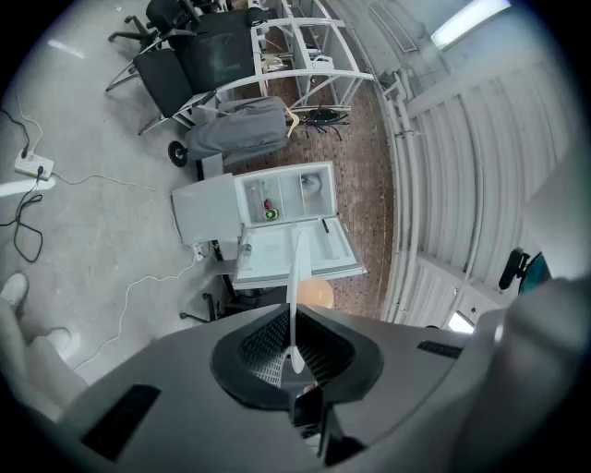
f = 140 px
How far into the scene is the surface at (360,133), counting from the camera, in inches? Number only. 55.3
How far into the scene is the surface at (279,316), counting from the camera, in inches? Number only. 3.3
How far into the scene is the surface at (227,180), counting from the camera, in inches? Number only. 38.5
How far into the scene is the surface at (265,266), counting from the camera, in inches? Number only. 32.5
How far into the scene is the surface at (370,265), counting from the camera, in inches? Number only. 73.2
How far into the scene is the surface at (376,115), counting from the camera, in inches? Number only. 52.3
